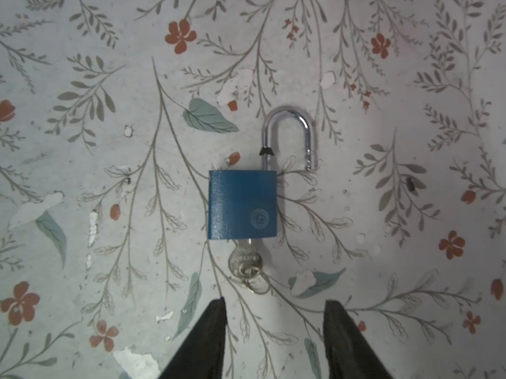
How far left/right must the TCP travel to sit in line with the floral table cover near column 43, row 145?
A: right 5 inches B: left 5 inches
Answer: B: left 5 inches
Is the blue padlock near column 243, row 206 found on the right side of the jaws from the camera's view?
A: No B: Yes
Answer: A: No
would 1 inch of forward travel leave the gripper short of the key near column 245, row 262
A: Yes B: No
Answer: A: Yes
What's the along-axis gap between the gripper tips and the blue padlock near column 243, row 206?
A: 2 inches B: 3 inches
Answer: A: 2 inches
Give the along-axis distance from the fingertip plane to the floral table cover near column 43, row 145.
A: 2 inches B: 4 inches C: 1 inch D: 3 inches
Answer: D: 3 inches
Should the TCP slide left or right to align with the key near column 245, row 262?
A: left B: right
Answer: A: left
